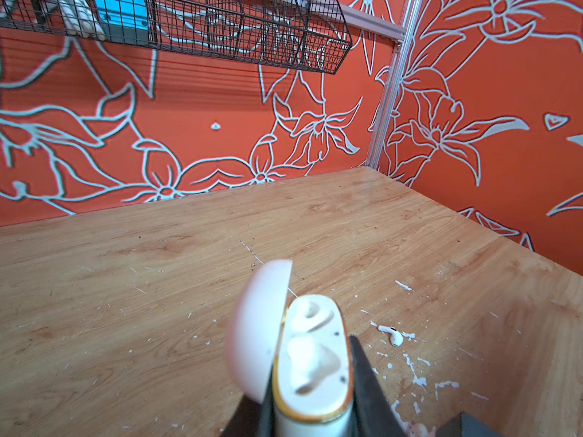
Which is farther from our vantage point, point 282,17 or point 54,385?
point 282,17

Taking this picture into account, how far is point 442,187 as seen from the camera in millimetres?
732

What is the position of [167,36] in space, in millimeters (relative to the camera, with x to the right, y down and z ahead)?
(-216, -301, 442)

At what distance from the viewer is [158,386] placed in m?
0.261

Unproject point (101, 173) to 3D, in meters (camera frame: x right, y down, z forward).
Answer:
(-0.358, -0.082, 0.495)

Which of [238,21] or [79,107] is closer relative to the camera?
[79,107]

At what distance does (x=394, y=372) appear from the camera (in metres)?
0.285

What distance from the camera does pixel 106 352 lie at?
0.933 ft

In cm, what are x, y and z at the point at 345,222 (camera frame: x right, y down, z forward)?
(12.6, 0.7, 54.6)

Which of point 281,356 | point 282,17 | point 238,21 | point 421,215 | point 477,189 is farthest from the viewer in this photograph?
point 477,189

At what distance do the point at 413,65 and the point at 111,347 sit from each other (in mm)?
931

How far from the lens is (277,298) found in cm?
8.1

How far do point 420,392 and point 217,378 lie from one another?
0.730 feet

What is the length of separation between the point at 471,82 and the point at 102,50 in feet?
2.683

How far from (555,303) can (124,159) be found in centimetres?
82.8

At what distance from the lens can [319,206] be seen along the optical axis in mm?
592

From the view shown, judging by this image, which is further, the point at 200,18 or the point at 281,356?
the point at 200,18

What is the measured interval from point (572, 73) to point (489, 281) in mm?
457

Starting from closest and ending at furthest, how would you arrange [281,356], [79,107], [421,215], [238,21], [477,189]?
[281,356], [79,107], [238,21], [421,215], [477,189]

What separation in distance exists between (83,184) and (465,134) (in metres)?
0.909

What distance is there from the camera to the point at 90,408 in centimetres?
24.5

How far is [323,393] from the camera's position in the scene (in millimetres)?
63

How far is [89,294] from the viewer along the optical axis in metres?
0.343
